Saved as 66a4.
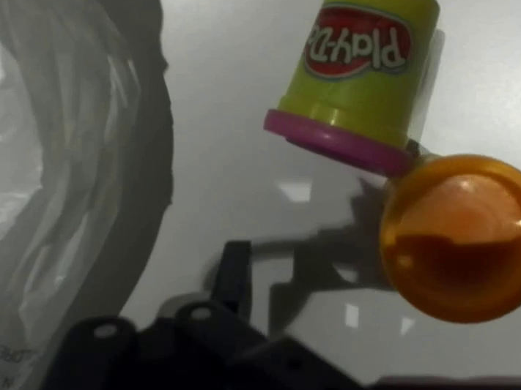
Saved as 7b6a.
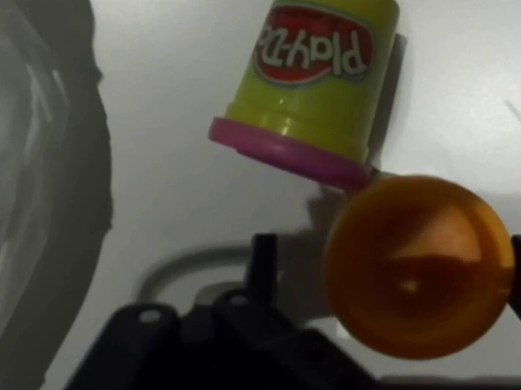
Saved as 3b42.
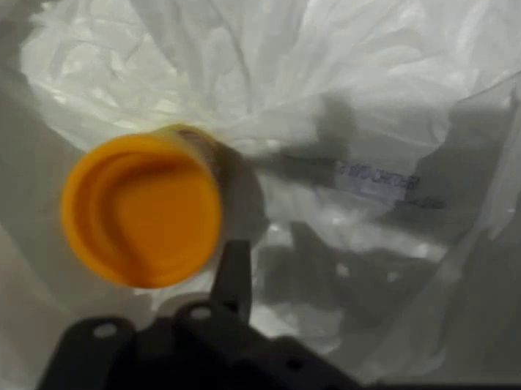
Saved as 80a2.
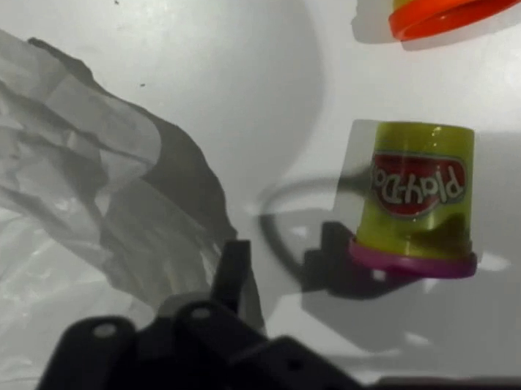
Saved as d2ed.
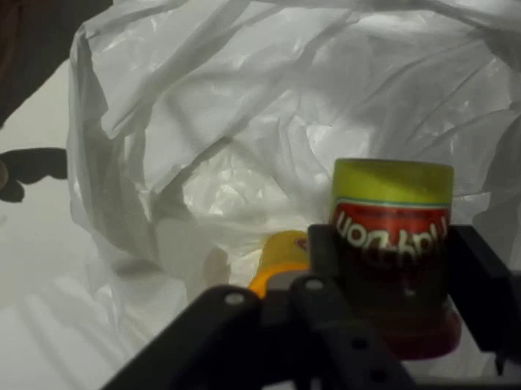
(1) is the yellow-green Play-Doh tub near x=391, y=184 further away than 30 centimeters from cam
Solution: no
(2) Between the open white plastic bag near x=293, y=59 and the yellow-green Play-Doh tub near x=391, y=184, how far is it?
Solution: 12.2 centimeters
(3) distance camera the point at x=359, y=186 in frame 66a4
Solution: 21.4 centimeters
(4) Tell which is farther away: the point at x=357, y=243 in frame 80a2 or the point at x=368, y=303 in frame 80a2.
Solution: the point at x=368, y=303 in frame 80a2
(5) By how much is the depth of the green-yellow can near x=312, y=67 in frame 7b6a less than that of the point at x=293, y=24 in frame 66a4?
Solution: 6.0 centimeters
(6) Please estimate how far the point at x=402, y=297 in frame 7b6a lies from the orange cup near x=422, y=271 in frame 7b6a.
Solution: 0.9 centimeters
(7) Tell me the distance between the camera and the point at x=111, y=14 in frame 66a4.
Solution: 21.1 centimeters
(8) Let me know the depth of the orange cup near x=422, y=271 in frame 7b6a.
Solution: 15.0 centimeters
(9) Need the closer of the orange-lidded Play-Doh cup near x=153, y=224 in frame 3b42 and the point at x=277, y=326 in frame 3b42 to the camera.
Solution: the orange-lidded Play-Doh cup near x=153, y=224 in frame 3b42
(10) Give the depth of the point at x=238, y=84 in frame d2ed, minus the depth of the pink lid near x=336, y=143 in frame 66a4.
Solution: 9.1 centimeters
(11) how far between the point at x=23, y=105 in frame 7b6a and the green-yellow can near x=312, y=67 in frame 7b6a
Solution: 8.8 centimeters
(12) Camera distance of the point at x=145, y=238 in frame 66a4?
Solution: 23.0 centimeters
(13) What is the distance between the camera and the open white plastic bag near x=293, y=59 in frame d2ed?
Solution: 25.2 centimeters
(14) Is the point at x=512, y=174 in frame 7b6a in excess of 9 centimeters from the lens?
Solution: yes
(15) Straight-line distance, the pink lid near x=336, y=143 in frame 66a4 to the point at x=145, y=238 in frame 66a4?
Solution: 10.7 centimeters
